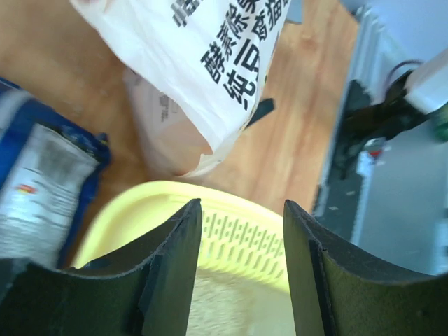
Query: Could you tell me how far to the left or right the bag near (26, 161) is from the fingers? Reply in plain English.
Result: Something like 17.4 cm left.
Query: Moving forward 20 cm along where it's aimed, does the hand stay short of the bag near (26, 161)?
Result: no
